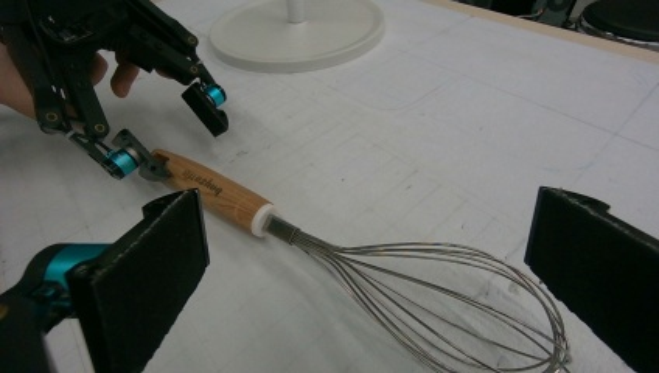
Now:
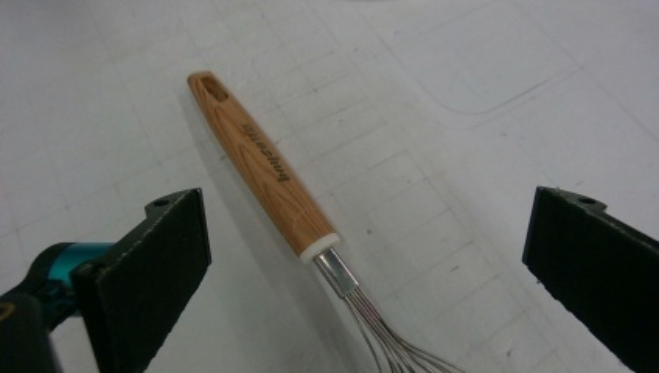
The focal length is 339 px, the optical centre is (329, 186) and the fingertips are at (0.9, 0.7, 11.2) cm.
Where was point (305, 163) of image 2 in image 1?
[290, 153]
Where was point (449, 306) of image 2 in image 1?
[411, 209]
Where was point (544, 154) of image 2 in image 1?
[453, 118]
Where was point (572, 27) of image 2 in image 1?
[451, 58]
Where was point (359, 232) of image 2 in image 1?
[336, 181]
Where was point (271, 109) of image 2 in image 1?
[261, 131]
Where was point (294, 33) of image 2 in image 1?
[270, 93]
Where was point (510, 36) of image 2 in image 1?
[412, 69]
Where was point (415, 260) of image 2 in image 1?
[379, 188]
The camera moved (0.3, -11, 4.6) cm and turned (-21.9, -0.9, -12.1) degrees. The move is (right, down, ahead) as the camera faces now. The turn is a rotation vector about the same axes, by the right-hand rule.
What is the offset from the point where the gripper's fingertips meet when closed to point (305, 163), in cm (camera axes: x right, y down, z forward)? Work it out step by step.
In image 1: (290, 153)
Lens distortion: small
Without the rotation = (290, 153) rotated by (21.9, 0.9, 12.1) degrees = (315, 3)
Shift in y = 3 - 163 = -160 px
Pixels from centre = 3 - 186 = -183 px
Depth = (focal length * move down - pixels from centre * move ahead) / shift = (339 * (-11) - (-183) * 4.6) / (-160) = (-3729 - (-841.8)) / (-160) = -2887.2 / (-160) = 18.0 cm
Right of the camera = (x - centre x) * depth / focal length = (305 - 329) * 18.0 / 339 = -1.3 cm
Down from the camera = (y - centre y) * depth / focal length = (163 - 186) * 18.0 / 339 = -1.2 cm
From the fingertips = (right, down, depth) - fingertips = (-1.3, -1.2, 18.0) - (0.9, 0.7, 11.2) = (-2.2, -1.9, 6.8) cm
Would the fingertips close on that exact spot? no
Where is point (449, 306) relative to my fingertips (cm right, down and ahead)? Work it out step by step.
In image 1: (411, 209)
Lens distortion: small
Without the rotation = (411, 209) rotated by (21.9, 0.9, 12.1) degrees = (427, 95)
Shift in y = 95 - 306 = -211 px
Pixels from centre = 95 - 186 = -91 px
Depth = (focal length * move down - pixels from centre * move ahead) / shift = (339 * (-11) - (-91) * 4.6) / (-211) = (-3729 - (-418.6)) / (-211) = -3310.4 / (-211) = 15.7 cm
Right of the camera = (x - centre x) * depth / focal length = (449 - 329) * 15.7 / 339 = 5.6 cm
Down from the camera = (y - centre y) * depth / focal length = (306 - 186) * 15.7 / 339 = 5.6 cm
From the fingertips = (right, down, depth) - fingertips = (5.6, 5.6, 15.7) - (0.9, 0.7, 11.2) = (4.7, 4.9, 4.5) cm
Would the fingertips close on that exact spot? no
